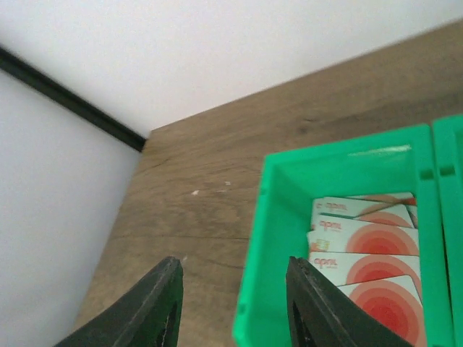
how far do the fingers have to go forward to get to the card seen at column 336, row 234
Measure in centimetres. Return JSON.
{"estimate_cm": 13.2}
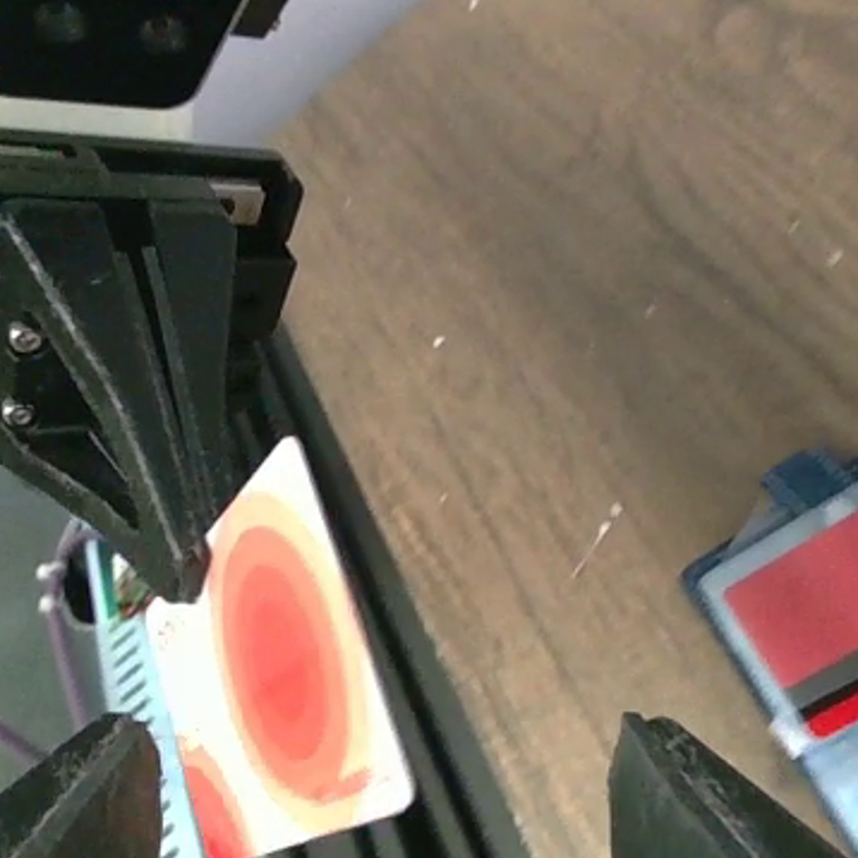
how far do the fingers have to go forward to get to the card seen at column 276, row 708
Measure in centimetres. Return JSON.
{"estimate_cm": 4.6}
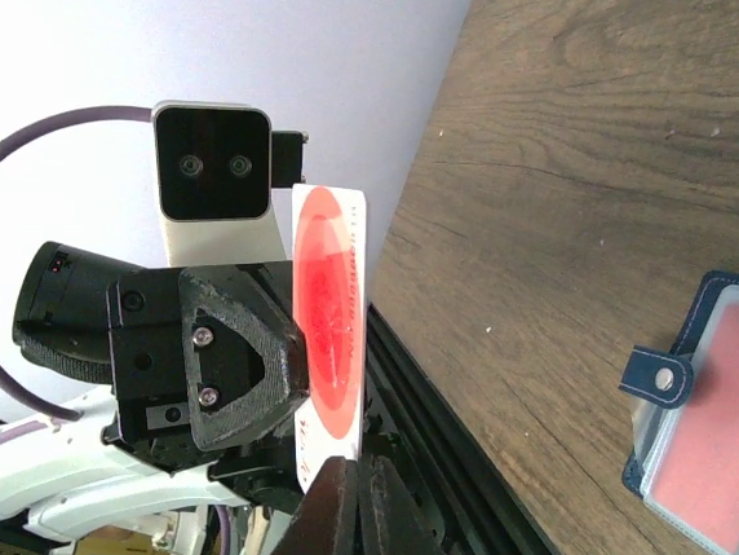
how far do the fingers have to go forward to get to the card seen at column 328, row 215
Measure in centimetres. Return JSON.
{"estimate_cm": 3.7}
